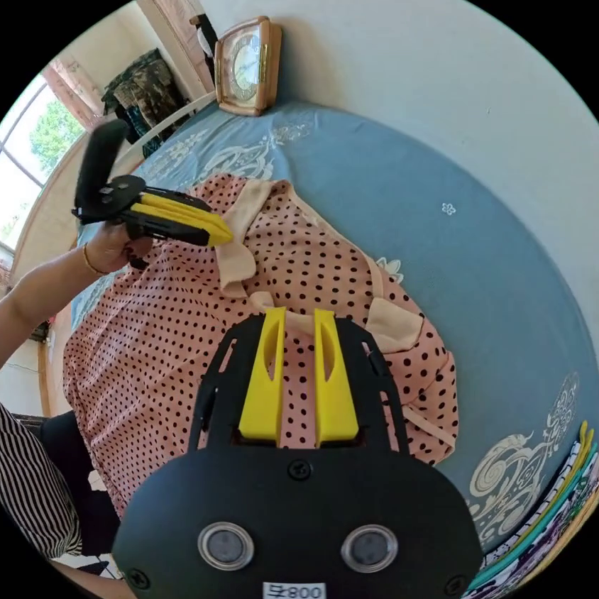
Q: Distance of the point at (201, 223) from the lens?
Options: 312 mm | 67 mm | 187 mm | 112 mm
A: 187 mm
Q: The point at (334, 327) to the point at (333, 485), how far?
Options: 22 mm | 74 mm | 41 mm
A: 74 mm
Q: how far away is the point at (457, 417) from the camera in this shot
Options: 130 mm | 86 mm
A: 130 mm
Q: Given the point at (333, 485) and the point at (334, 327), return the one farther from the camera.
Options: the point at (333, 485) | the point at (334, 327)
A: the point at (334, 327)
Q: What depth does the camera see the point at (393, 151) at?
Options: 132 mm | 265 mm
A: 265 mm
Q: Estimate how far the point at (447, 346) lies from the point at (393, 151) in the physical scene.
Options: 535 mm | 313 mm
A: 313 mm
Q: Please compute the straight-line distance between the point at (201, 223) and the point at (429, 240).
Options: 120 mm | 82 mm | 255 mm | 175 mm
A: 255 mm
